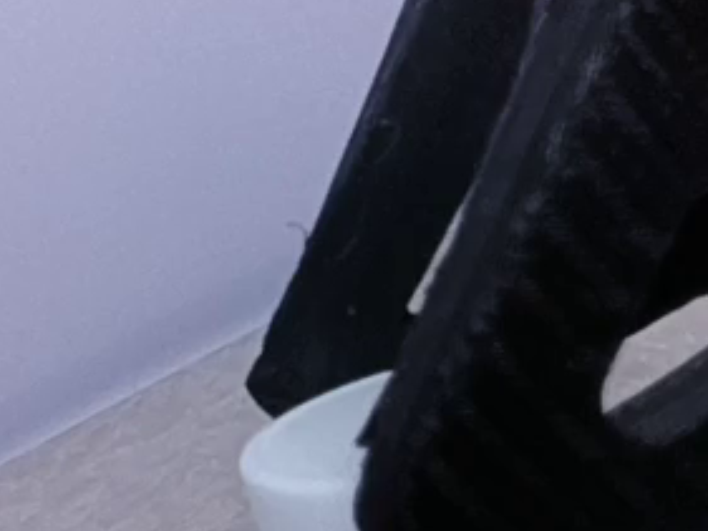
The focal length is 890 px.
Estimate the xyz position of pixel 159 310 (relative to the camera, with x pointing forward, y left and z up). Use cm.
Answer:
(69.7, 15.4, -3.4)

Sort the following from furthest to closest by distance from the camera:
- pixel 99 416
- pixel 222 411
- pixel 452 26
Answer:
pixel 99 416
pixel 222 411
pixel 452 26

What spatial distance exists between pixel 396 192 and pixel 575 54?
0.036 m

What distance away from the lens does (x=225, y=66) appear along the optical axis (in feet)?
2.275

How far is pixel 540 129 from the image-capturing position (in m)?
0.048

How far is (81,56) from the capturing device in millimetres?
635

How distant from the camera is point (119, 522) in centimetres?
49.9

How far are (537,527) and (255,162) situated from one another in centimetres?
68.2

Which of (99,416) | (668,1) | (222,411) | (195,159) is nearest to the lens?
(668,1)

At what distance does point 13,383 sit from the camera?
644mm

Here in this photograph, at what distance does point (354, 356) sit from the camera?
8.2cm

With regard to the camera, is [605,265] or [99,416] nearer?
[605,265]

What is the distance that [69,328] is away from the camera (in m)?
0.661

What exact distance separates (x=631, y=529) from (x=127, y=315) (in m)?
0.662

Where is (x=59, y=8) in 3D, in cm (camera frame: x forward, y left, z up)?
(62.0, 21.9, 19.2)

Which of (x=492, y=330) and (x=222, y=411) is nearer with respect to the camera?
(x=492, y=330)

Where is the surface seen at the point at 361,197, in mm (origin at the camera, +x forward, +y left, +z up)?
(82, -1, 6)

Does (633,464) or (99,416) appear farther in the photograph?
(99,416)

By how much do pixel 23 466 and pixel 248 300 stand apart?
0.231 meters

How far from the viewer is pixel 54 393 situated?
66.1 centimetres

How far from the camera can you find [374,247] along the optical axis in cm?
8.2

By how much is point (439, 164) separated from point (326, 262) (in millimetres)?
14

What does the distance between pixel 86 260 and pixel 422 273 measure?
0.615 m
